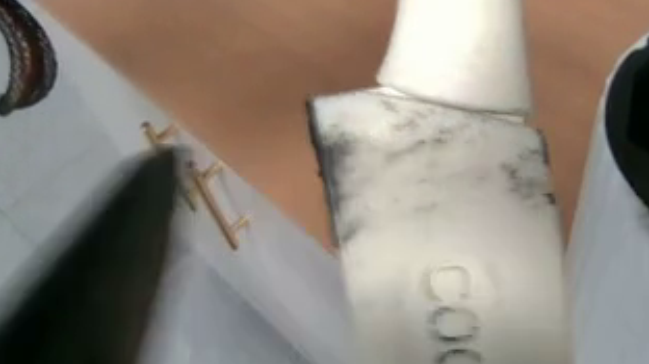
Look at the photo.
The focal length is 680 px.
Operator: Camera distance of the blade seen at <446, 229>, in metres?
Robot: 0.120 metres, roughly.
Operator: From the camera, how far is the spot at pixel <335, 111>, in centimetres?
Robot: Its depth is about 12.6 centimetres.
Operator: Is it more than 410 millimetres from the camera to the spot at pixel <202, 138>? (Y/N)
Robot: Y
